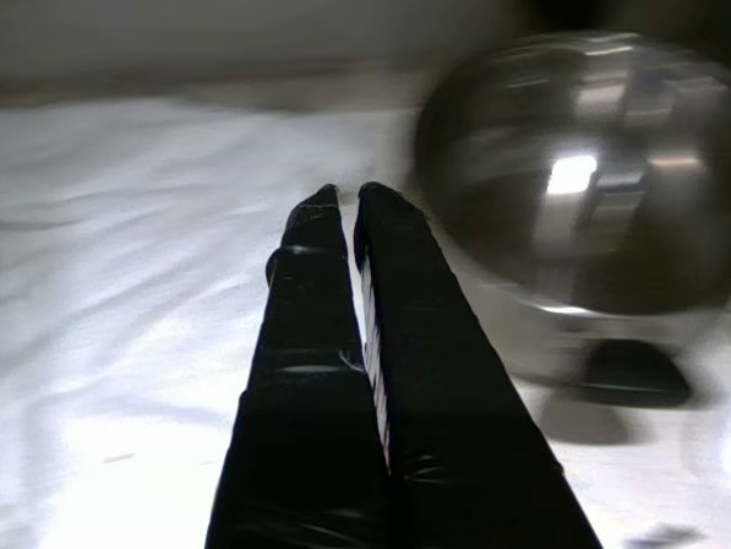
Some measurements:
estimated depth of pixel [207, 398] (centimeters) = 52.9
pixel [276, 136] distance from viewpoint (centimeters) = 65.9
sensor-to-pixel [566, 408] distance (centimeters) = 55.1
distance from camera to pixel [634, 0] (centimeters) = 68.3
estimated depth of pixel [103, 212] (centimeters) = 60.5
estimated depth of pixel [420, 142] (centimeters) = 58.6
sensor-to-pixel [234, 364] distance (centimeters) = 54.5
